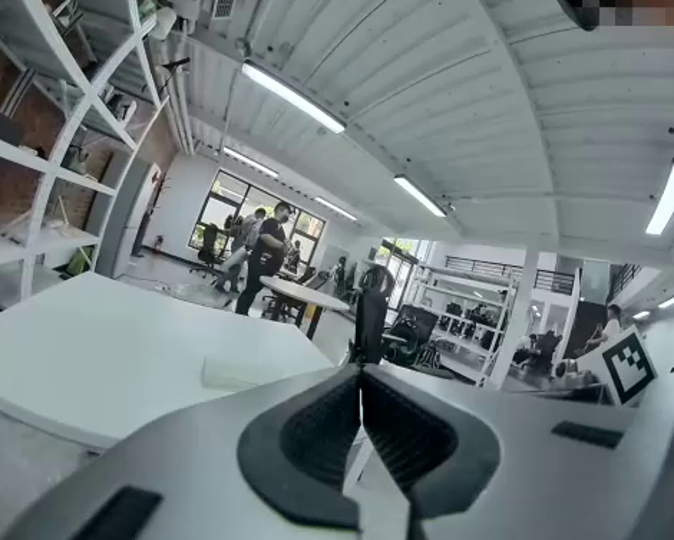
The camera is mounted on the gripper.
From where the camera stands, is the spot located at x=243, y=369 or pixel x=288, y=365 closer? the spot located at x=243, y=369
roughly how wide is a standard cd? a standard cd is about 12 cm across.
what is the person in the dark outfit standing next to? they're standing next to a table with a rounded white top.
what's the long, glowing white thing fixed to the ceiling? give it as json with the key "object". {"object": "ceiling light"}
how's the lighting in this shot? bright, with a cool tint
